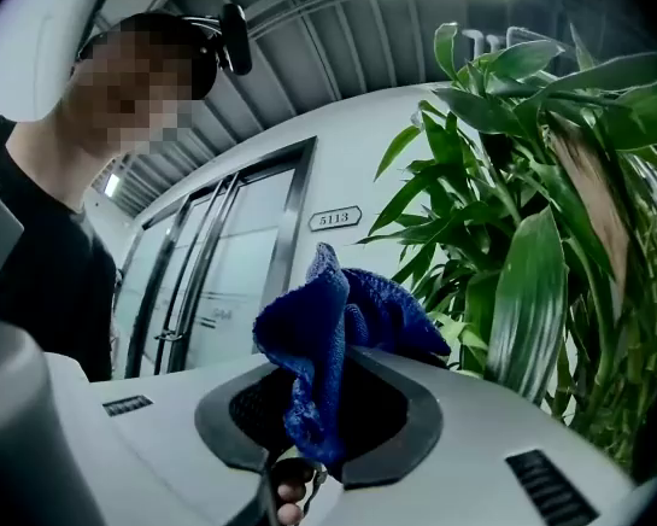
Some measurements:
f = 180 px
distance from camera to the door number plate? (Unit: cm)
Answer: 84.1
Depth check: is pixel column 386, row 362 in front of pixel column 193, row 208 from the camera's point of view? (yes/no)
Answer: yes
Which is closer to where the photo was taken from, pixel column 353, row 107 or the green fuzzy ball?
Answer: no green fuzzy ball in view
